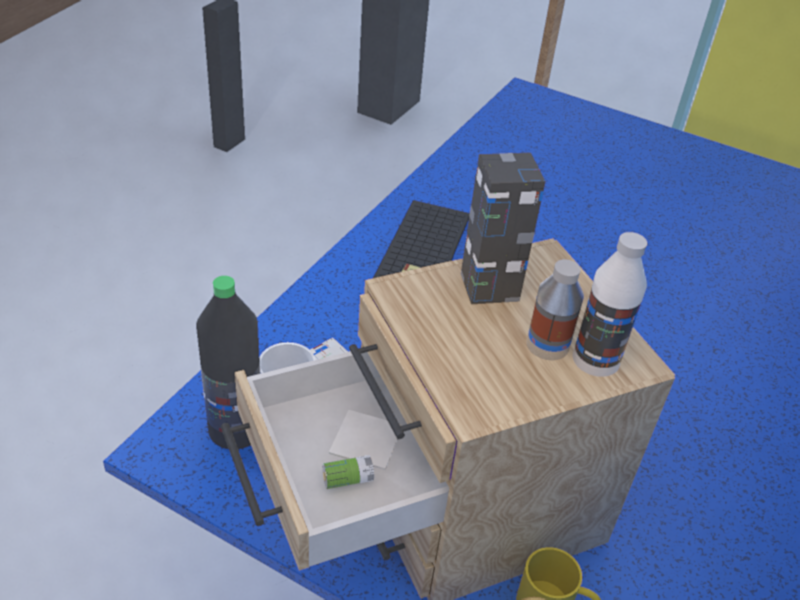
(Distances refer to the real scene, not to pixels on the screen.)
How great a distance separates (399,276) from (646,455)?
0.560m

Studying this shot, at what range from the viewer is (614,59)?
440.6cm

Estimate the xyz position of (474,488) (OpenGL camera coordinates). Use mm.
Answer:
(89, -225, -1047)

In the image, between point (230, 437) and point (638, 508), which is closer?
point (230, 437)

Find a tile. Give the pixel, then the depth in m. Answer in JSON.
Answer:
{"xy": [364, 439], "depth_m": 1.178}

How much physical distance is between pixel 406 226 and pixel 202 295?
124.8cm

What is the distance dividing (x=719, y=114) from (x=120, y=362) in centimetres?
196.8

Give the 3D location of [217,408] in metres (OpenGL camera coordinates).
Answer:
(-0.276, -0.164, -1.325)

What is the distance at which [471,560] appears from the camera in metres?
1.165

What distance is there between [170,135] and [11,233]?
810 mm

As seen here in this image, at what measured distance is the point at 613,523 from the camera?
127.1 centimetres

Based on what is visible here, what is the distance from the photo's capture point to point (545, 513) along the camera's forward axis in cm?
116.4

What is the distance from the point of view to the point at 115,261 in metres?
2.977

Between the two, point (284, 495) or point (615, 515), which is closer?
point (284, 495)

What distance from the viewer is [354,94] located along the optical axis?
12.964ft

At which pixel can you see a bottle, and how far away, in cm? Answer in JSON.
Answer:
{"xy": [556, 312], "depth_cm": 102.7}

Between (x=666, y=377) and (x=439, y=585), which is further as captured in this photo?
(x=439, y=585)

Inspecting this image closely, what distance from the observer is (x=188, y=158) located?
347.3 centimetres

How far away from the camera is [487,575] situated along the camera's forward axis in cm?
121.4
